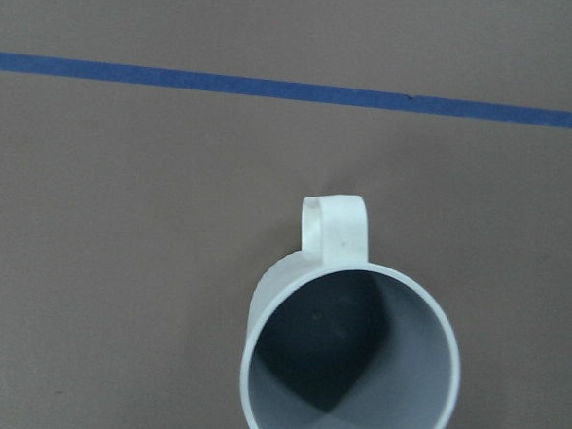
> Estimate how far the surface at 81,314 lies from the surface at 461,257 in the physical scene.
Approximately 22 centimetres
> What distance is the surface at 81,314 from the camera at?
Approximately 26 centimetres
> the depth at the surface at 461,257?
Approximately 27 centimetres
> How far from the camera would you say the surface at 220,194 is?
Approximately 26 centimetres
